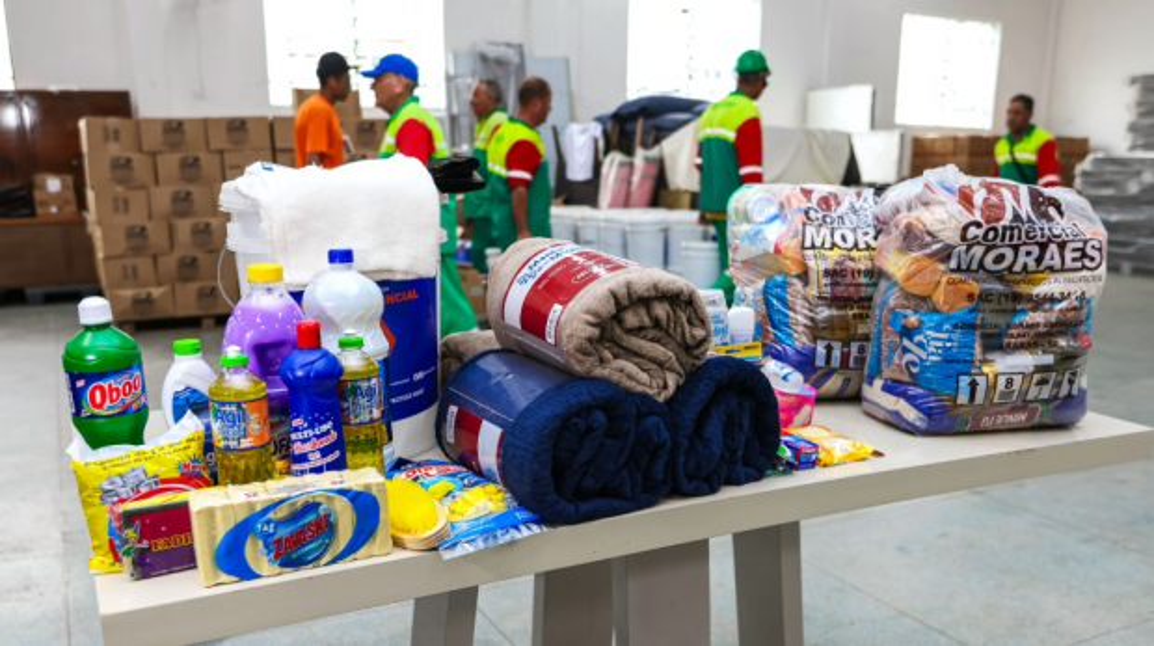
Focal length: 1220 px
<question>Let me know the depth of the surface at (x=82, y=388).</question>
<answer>~164.4 centimetres.</answer>
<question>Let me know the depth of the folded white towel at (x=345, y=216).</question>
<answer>~182.1 centimetres.</answer>
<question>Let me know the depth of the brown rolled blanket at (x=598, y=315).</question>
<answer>~170.9 centimetres.</answer>
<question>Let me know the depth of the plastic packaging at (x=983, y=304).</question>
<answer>~202.1 centimetres.</answer>
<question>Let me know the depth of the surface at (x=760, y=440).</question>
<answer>~185.6 centimetres.</answer>
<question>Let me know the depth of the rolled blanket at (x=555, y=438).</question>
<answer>~164.5 centimetres.</answer>
